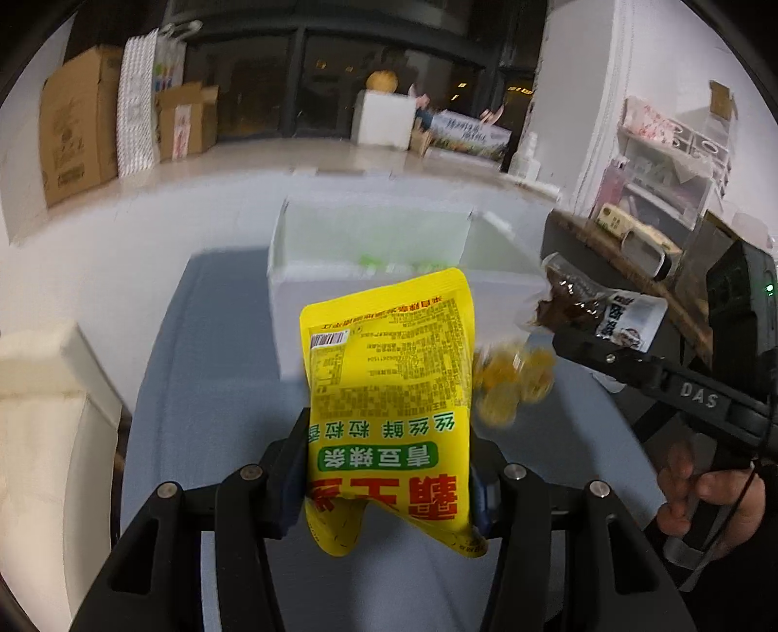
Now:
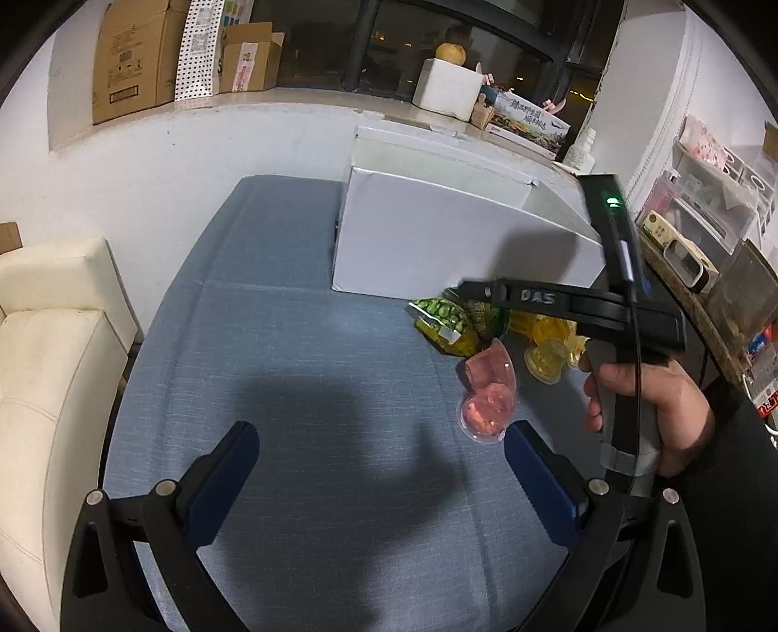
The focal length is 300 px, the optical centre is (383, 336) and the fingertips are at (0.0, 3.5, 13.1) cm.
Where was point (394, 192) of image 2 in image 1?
[312, 290]
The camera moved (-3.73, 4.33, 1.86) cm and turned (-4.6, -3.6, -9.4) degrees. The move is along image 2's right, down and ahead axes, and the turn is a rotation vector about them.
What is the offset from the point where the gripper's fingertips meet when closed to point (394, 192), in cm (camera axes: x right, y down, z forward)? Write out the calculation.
In image 1: (312, 290)
Lens distortion: too large to triangulate
Depth: about 20.1 cm
Right of the camera: about 0.8 cm
Down from the camera: about -10.6 cm
Offset = (right, down, depth) - fingertips = (0.8, -10.6, 20.1) - (0.0, 3.5, 13.1) = (0.8, -14.1, 7.0) cm
Between the fingers? no
